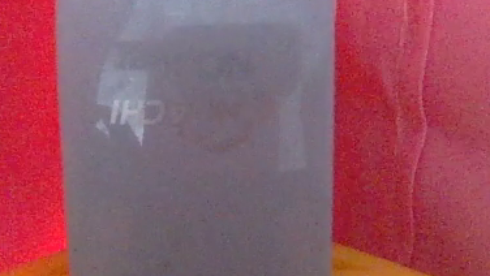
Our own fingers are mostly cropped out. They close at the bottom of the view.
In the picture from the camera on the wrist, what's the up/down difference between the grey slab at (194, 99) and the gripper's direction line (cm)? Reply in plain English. 4.4 centimeters up in the wrist view.
